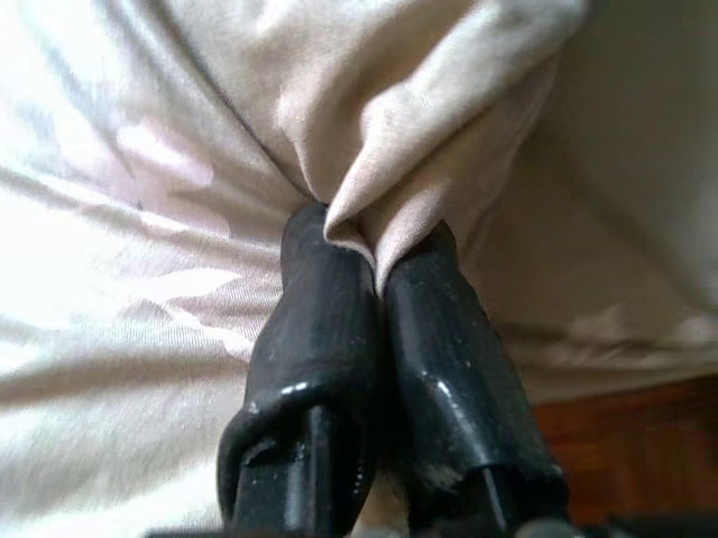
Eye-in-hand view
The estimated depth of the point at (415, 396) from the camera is six centimetres.
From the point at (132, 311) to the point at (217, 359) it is two centimetres.
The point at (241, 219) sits ten centimetres from the camera.
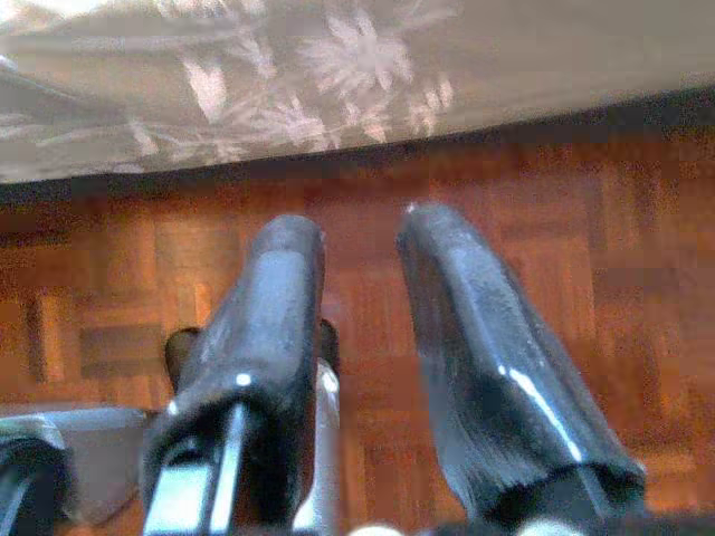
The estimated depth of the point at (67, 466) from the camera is thirty-two centimetres.
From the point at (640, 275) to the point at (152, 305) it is seventy-four centimetres.
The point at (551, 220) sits sixty-seven centimetres from the camera.
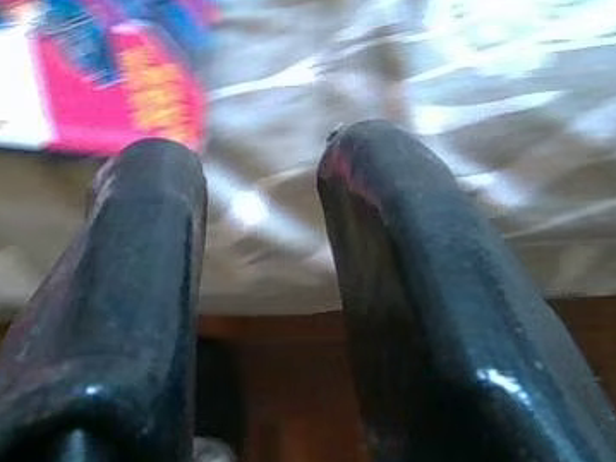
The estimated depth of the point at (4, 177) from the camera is twenty centimetres.
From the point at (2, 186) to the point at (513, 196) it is seventeen centimetres.
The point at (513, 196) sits twenty-four centimetres from the camera.
